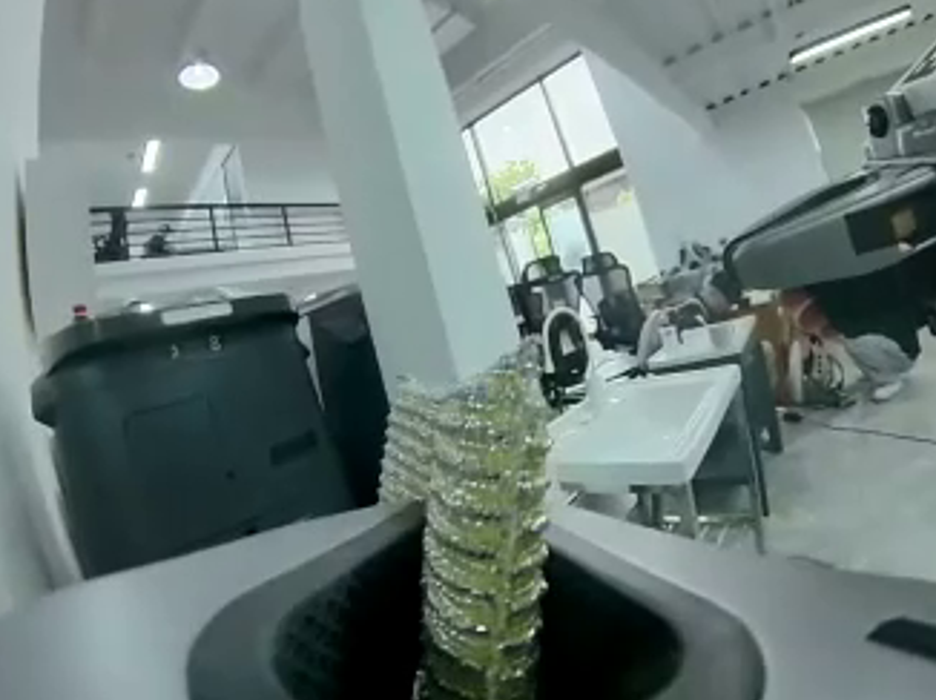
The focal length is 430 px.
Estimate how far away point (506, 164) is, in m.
5.439
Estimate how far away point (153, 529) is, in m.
0.627
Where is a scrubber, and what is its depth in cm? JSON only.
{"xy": [483, 486], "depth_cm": 8.0}
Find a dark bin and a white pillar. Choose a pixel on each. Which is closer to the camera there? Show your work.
Dark bin: at (193, 426), depth ≈ 72.9 cm
White pillar: at (394, 139), depth ≈ 83.5 cm
Comparison: 72.9 < 83.5
Closer: dark bin
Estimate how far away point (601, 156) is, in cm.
489.1
